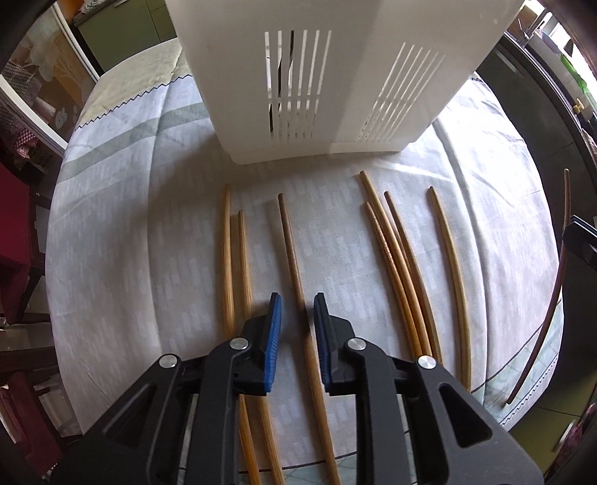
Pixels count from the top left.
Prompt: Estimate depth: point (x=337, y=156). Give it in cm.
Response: 15.0

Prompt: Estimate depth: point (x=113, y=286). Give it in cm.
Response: 12.4

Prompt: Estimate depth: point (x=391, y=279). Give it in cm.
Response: 13.5

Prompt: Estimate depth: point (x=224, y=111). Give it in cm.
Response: 9.0

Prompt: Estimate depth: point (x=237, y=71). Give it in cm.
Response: 6.8

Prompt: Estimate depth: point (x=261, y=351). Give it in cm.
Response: 7.7

